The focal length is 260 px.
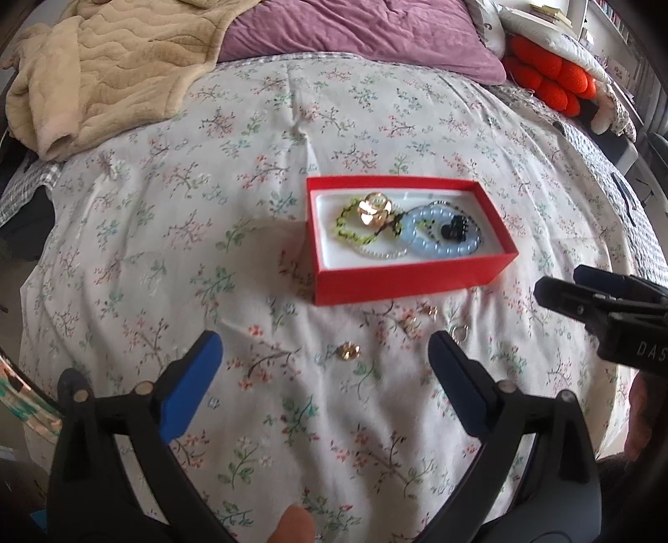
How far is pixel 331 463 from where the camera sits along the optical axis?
146mm

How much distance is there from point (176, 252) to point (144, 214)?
0.09m

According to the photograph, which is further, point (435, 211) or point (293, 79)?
point (293, 79)

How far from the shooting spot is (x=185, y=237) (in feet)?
0.76

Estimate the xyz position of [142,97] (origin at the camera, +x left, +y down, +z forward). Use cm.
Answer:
(33.6, -30.9, 31.4)

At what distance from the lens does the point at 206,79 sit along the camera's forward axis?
354 millimetres

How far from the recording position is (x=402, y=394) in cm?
17.6

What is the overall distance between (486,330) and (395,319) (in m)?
0.10

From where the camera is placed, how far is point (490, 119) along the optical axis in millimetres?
353

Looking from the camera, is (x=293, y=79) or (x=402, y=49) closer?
(x=293, y=79)

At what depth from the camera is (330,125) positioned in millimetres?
322

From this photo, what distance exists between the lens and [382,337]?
0.656ft

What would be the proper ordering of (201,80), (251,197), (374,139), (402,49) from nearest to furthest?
(251,197)
(374,139)
(201,80)
(402,49)

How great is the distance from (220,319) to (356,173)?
216 mm

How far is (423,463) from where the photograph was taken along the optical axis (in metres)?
0.14

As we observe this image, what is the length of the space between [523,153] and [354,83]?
1.104ft

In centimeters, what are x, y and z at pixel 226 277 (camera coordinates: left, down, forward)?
(8.5, 1.2, 21.3)

